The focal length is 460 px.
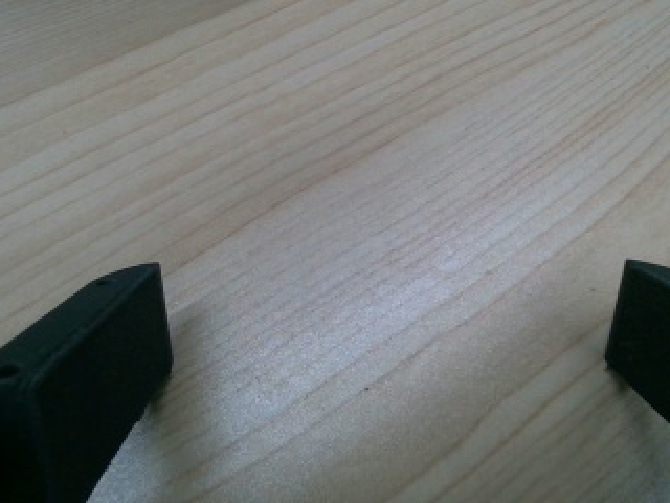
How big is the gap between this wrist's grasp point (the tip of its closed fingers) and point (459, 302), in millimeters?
25

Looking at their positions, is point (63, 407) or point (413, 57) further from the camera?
point (413, 57)

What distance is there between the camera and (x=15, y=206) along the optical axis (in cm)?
13.3

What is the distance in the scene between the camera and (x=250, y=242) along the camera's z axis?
126mm

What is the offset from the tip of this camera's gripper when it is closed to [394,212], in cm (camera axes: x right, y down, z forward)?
(0.6, -1.3, 1.9)

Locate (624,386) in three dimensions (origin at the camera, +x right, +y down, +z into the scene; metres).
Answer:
(0.069, 0.032, 0.107)

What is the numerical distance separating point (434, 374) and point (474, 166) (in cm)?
6.5

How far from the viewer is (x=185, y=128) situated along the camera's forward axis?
0.477ft

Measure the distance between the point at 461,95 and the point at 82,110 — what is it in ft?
0.41

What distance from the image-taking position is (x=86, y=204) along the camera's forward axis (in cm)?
13.3

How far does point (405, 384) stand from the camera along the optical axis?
0.11m

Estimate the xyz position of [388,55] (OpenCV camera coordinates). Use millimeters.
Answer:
(19, -69, 160)

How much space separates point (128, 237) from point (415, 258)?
0.262 ft

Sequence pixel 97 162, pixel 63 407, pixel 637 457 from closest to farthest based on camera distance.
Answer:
1. pixel 63 407
2. pixel 637 457
3. pixel 97 162

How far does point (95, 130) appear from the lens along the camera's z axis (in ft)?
0.48

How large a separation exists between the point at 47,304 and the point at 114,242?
2.3cm

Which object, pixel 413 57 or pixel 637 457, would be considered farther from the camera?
pixel 413 57

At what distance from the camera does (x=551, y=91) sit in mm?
152

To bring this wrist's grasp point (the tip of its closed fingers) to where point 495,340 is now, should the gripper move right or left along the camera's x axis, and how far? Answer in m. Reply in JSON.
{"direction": "right", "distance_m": 0.029}

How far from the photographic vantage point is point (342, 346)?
11.3 cm

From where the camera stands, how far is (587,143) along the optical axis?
141 millimetres

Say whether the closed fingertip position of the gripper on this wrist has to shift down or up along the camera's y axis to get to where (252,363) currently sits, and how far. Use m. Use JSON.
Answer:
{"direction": "down", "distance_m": 0.025}

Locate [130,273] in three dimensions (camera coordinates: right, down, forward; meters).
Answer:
(-0.038, 0.004, 0.084)

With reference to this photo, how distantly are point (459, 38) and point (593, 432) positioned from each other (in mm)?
134

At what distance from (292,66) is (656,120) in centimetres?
12.2

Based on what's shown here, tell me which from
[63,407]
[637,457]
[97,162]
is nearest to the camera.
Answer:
[63,407]

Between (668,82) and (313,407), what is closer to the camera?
(313,407)
